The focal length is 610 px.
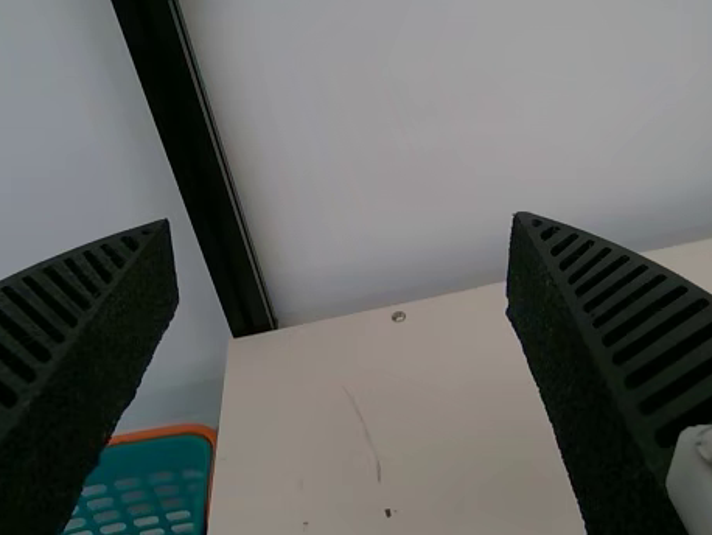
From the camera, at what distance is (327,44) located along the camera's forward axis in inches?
19.84

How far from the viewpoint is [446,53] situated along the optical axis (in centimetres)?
51.7

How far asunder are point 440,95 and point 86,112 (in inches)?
12.14

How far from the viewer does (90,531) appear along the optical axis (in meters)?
0.623

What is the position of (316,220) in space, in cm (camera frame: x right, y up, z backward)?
(-3.8, 4.7, -59.5)

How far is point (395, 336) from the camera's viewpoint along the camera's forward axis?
565mm

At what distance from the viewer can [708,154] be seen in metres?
0.595

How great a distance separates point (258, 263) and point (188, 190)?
0.122 metres

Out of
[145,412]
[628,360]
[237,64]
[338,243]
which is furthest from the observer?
[145,412]

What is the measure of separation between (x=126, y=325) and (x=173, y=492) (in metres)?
0.553

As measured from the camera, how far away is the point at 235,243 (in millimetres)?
550

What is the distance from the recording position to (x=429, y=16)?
1.634 feet

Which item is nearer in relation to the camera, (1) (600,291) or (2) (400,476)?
(1) (600,291)

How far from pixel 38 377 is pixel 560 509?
40.0 cm

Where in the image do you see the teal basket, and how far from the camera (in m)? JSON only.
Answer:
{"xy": [131, 526], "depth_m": 0.627}

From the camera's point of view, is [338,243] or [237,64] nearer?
[237,64]

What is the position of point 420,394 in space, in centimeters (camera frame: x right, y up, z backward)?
(5.4, -10.4, -50.8)

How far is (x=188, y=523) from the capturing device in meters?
0.630
